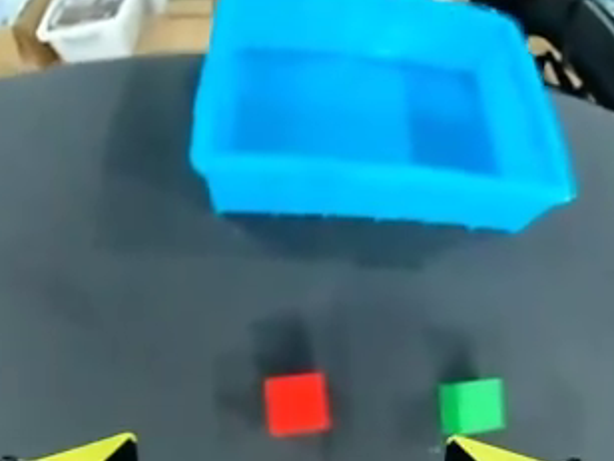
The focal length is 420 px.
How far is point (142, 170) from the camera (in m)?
0.279
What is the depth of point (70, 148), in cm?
28.1
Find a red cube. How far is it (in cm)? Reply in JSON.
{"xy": [294, 404], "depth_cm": 21.7}
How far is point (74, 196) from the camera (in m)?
0.271
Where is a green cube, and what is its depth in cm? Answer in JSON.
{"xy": [471, 404], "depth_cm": 22.2}
